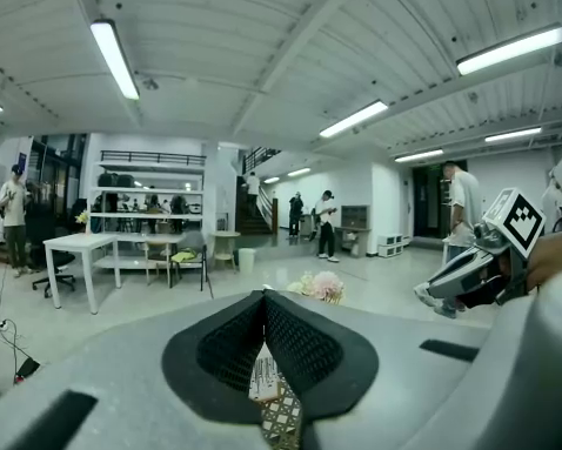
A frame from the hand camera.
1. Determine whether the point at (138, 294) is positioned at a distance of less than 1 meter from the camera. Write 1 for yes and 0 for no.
0
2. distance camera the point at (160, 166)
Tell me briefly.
Looks like 2.39 meters.
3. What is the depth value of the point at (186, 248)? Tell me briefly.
The point at (186, 248) sits about 2.38 meters away.
